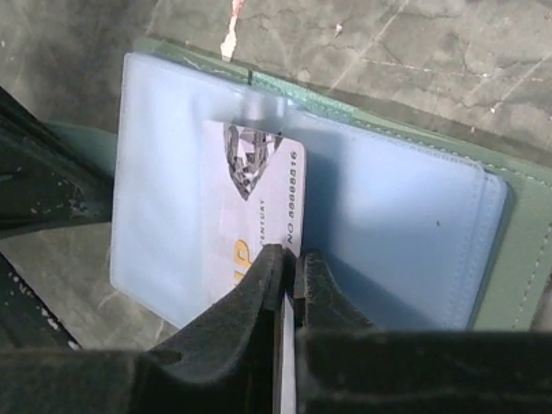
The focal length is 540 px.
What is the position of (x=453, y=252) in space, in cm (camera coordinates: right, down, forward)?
(4.3, 1.1, 12.6)

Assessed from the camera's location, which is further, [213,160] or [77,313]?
[77,313]

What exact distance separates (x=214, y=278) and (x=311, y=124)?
0.217 feet

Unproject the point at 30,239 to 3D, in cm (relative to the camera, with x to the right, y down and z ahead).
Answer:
(-12.9, 1.7, 29.2)

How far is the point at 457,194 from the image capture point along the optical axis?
0.404 ft

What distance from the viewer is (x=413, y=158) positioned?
0.421 feet

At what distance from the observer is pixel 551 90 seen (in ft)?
0.373

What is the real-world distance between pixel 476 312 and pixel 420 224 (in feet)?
0.086

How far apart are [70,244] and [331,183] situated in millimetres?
167

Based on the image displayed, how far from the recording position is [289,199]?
0.489ft

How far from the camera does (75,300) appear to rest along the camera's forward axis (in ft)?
0.891

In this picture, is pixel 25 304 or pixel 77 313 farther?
pixel 25 304

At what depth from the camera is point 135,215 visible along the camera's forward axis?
204 millimetres

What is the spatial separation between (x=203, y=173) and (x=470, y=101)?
0.089 metres

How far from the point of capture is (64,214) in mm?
216

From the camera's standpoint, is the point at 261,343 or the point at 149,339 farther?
the point at 149,339

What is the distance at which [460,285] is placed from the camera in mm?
127

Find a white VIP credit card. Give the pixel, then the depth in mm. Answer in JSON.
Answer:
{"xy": [261, 196], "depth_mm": 158}
